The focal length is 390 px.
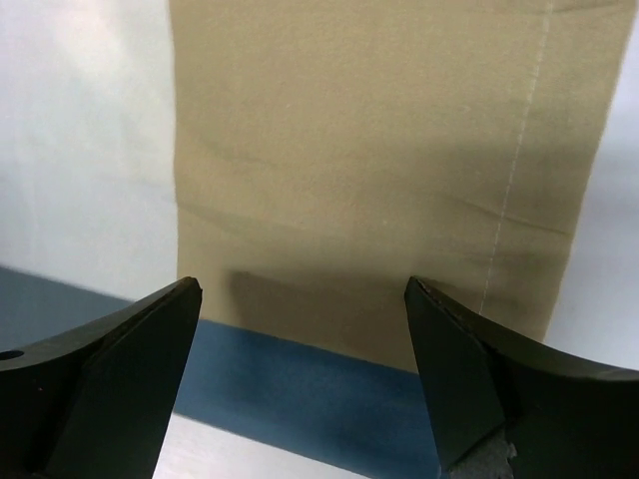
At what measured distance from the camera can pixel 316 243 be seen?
0.15 meters

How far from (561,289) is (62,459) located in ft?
0.47

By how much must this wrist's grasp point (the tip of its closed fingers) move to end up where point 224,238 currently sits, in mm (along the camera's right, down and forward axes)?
(-33, -20, 11)

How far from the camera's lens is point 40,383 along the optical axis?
65 millimetres

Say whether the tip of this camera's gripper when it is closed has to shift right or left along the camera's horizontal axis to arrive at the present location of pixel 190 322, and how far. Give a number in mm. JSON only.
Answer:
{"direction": "left", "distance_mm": 40}

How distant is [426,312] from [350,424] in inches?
2.79

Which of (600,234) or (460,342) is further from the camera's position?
(600,234)

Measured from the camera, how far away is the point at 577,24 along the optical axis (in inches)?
4.37

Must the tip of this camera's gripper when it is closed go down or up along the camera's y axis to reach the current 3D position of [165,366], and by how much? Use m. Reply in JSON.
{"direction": "down", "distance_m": 0.020}

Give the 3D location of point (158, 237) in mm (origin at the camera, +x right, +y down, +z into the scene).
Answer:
(-70, -4, 170)

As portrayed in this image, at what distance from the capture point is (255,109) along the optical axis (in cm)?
14.1

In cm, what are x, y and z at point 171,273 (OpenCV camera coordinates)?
(-6.6, 1.3, 17.3)

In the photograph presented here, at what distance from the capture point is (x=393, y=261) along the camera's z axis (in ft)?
0.47

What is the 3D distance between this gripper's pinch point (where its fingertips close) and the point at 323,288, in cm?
0.9

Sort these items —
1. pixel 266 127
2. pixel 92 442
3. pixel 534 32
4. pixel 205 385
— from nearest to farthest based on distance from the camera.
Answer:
pixel 92 442
pixel 534 32
pixel 266 127
pixel 205 385

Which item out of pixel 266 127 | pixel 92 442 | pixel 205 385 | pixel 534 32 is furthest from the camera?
pixel 205 385

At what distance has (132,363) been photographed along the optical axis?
0.10 meters

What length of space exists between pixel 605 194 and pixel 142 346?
143 millimetres

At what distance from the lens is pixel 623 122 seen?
11.4 cm

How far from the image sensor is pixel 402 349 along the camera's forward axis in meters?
0.15

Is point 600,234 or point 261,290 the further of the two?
point 261,290

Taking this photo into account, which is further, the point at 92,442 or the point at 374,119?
the point at 374,119

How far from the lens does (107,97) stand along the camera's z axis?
0.16 metres

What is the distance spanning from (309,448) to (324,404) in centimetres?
2.6

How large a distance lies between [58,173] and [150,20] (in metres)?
0.08

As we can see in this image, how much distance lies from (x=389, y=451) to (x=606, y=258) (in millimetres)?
111

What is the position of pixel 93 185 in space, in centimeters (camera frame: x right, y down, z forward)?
(-10.1, -2.7, 17.4)
